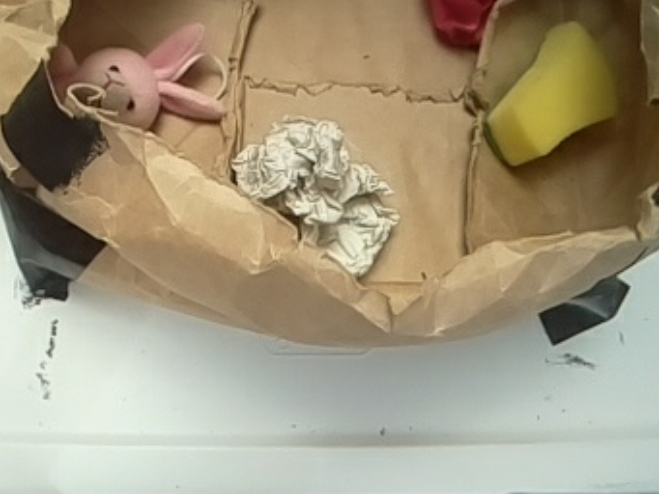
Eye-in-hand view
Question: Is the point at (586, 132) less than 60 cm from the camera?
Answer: Yes.

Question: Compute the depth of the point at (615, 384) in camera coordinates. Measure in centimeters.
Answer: 30.4 cm.

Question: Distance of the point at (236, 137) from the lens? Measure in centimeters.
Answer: 29.4 cm.

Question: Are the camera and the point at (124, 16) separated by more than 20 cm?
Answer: Yes.

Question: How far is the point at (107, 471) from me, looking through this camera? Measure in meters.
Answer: 0.260 m.

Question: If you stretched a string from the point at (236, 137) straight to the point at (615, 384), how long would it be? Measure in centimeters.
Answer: 20.5 cm.

